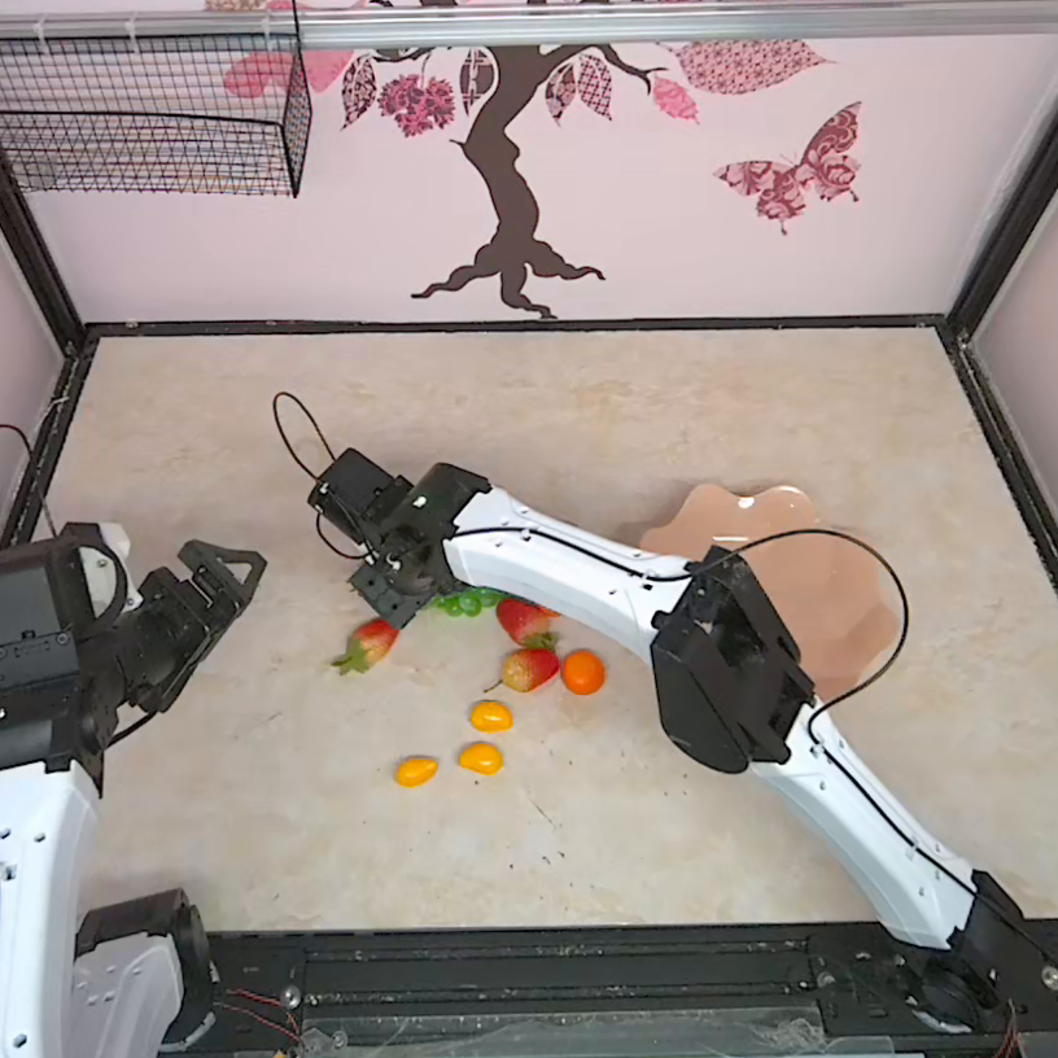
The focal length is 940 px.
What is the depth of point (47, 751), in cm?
51.9
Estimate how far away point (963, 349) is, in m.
1.26
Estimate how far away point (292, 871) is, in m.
0.82
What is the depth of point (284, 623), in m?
0.97
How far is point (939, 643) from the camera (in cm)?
95.4
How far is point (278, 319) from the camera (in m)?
1.27
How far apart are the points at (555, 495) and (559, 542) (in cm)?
41.6
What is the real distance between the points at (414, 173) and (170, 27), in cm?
30.3
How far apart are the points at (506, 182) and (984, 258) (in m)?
0.61
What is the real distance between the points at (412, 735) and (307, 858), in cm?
14.1
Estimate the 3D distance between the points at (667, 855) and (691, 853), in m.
0.02
